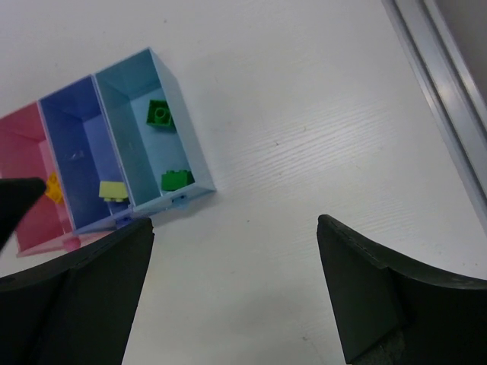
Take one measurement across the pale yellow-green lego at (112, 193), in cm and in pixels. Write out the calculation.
Real size ≈ 2.3 cm
Opposite edges: (112, 200), (114, 181)
Size in the image = √((114 - 112)² + (200 - 181)²) = 19 px
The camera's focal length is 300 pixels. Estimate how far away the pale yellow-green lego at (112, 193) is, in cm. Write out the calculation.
Distance = focal length · real size / size in the image = 300 · 2.3 / 19 = 36.3 cm
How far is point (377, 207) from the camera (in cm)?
34.0
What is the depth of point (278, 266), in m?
0.353
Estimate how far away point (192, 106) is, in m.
0.390
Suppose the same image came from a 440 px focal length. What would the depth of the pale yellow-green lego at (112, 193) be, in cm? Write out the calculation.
Distance = focal length · real size / size in the image = 440 · 2.3 / 19 = 53.3 cm
